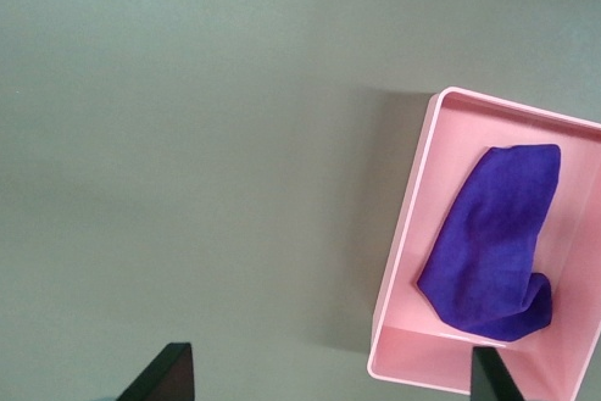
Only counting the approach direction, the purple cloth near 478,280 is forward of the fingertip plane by 39.3 centimetres.
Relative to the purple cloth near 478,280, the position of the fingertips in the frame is lower.
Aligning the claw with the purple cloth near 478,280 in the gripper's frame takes 14.6 centimetres right and 10.2 centimetres down.
